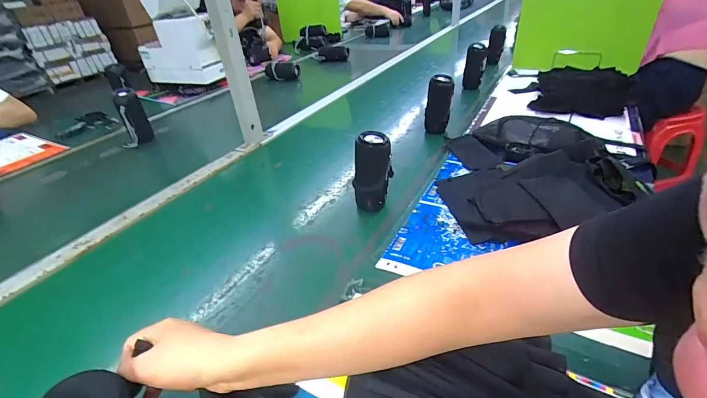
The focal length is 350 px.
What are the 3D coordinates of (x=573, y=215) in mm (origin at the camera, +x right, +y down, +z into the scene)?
(330, 25, 523)

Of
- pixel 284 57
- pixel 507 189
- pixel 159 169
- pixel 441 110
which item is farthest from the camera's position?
pixel 284 57

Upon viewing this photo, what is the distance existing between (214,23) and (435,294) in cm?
74.8

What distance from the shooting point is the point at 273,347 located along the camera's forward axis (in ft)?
0.962

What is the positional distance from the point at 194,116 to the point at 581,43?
1521 mm

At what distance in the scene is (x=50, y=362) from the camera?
48.2cm

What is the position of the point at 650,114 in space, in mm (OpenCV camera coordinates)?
(1164, -330, 1363)

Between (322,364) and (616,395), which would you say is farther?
(616,395)

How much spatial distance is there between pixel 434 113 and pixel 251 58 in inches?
42.72

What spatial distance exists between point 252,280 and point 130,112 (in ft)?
2.260

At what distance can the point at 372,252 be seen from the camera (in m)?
0.568

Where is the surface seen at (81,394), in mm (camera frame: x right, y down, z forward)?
(-218, 157, 279)

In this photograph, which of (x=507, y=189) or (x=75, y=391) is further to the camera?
(x=507, y=189)

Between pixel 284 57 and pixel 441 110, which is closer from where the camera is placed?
pixel 441 110

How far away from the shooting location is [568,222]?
1.715ft

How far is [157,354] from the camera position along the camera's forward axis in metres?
0.300

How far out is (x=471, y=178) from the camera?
2.252 feet

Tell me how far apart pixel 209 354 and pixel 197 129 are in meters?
0.965

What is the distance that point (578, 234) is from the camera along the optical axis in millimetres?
248

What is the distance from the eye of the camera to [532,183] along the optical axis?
0.575 metres

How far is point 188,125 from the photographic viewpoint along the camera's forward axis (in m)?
1.092

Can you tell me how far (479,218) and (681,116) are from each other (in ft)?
4.502

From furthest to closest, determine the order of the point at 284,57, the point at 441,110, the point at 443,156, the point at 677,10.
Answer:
the point at 284,57, the point at 677,10, the point at 441,110, the point at 443,156
